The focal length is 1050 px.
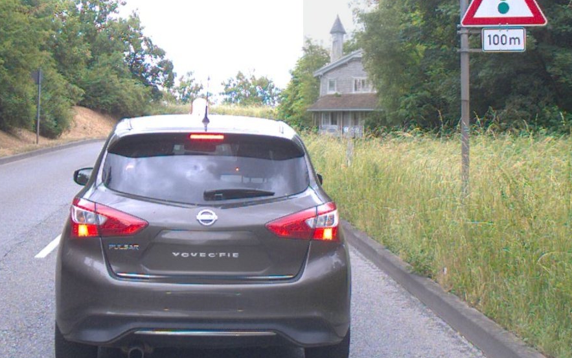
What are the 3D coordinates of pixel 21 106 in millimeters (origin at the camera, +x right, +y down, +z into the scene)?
(-10772, -2818, 41974)

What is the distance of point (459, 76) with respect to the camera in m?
32.2

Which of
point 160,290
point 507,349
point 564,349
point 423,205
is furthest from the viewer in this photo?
point 423,205

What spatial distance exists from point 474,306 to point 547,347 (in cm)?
147

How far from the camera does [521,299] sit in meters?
7.29

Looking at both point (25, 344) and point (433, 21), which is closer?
point (25, 344)

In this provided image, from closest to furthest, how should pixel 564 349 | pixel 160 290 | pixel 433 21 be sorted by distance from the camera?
1. pixel 160 290
2. pixel 564 349
3. pixel 433 21

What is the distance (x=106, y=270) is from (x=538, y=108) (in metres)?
25.5

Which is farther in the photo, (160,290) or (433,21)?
(433,21)

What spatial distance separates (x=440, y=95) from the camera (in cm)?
3604

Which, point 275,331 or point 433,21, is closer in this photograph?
point 275,331

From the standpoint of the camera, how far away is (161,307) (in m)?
5.71

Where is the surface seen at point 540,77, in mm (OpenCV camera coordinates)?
(8515, -3245, 35378)

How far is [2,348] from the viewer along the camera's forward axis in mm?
7065

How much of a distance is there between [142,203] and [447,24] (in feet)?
97.9

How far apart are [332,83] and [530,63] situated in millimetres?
15298

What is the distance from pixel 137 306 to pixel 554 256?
300cm

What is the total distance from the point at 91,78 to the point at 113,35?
21.7 ft

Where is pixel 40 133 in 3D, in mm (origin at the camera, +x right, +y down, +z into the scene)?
(-9399, -1632, 39635)

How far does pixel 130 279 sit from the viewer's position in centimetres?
568

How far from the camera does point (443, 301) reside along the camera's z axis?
866cm

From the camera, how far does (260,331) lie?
5.73 m

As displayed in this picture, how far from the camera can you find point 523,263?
7262mm
